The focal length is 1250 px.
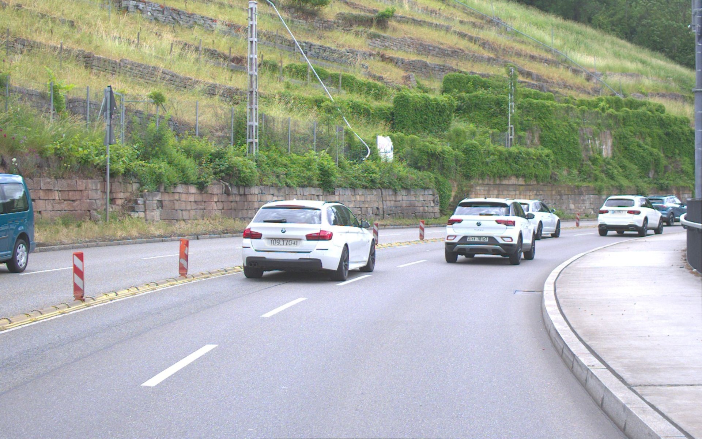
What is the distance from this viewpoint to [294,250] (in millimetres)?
21553

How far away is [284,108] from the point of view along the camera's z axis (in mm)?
59542

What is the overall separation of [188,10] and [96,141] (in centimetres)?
3461

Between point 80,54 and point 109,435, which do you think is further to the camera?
point 80,54

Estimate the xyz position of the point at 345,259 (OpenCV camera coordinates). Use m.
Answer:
(-0.06, 0.78, 22.01)

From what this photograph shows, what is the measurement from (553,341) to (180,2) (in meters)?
58.0

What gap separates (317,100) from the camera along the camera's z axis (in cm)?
6271

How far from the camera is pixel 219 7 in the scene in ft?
235

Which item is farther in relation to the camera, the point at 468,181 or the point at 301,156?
the point at 468,181

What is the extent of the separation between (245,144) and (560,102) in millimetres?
35531

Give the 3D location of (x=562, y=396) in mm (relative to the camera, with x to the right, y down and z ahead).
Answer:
(1719, 1447, 10065)

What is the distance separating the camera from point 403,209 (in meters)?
58.0

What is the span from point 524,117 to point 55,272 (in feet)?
167

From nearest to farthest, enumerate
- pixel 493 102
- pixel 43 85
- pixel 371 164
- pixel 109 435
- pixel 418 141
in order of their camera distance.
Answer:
1. pixel 109 435
2. pixel 43 85
3. pixel 371 164
4. pixel 418 141
5. pixel 493 102

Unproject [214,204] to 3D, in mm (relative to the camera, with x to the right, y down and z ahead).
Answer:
(-4535, -363, 42185)

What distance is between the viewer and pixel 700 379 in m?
9.79

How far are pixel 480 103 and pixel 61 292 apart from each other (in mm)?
58940

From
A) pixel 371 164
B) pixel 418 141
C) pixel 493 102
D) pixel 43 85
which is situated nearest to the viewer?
pixel 43 85

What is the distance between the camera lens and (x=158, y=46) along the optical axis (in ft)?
196

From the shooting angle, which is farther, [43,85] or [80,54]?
[80,54]

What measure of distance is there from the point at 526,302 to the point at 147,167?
21524mm

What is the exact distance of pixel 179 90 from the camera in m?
53.2

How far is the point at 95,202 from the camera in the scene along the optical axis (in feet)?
113
